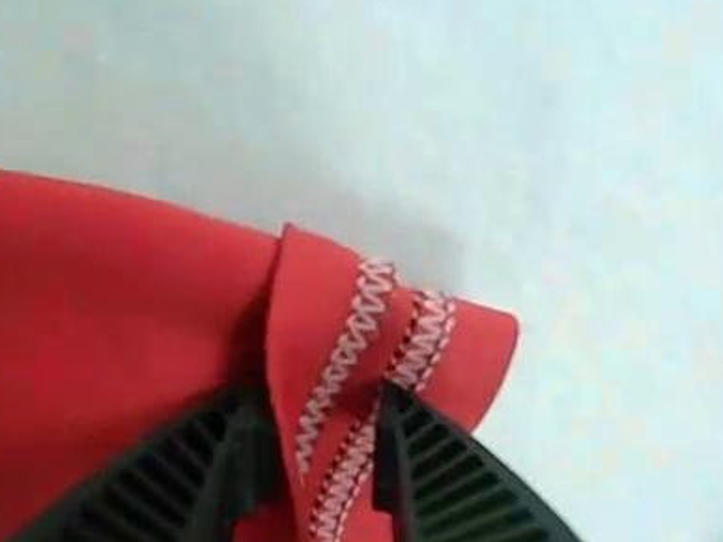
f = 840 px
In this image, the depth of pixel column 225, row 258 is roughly 12.1cm.
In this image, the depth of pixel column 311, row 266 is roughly 12.2cm.
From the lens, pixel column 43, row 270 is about 11.8cm away.
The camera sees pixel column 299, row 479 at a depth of 12.9cm.
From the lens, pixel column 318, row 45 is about 13.5cm away.
